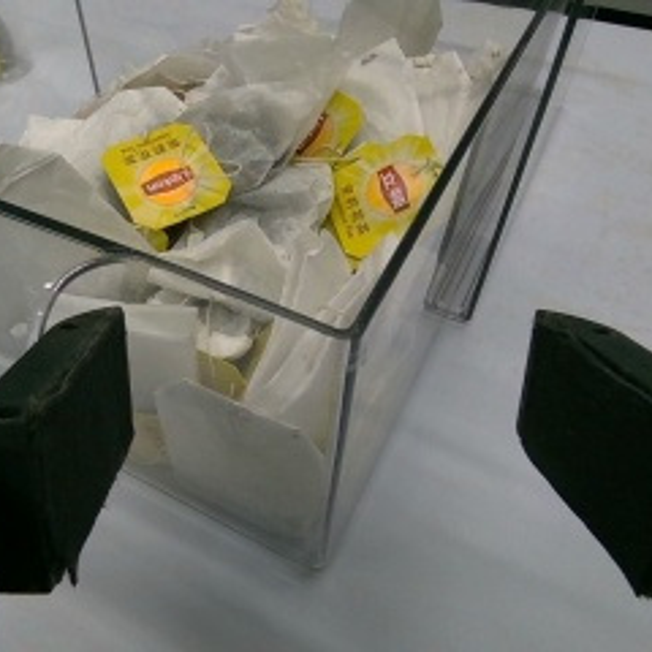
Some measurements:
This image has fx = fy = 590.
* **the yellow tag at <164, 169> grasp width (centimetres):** 3
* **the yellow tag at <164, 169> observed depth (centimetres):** 16
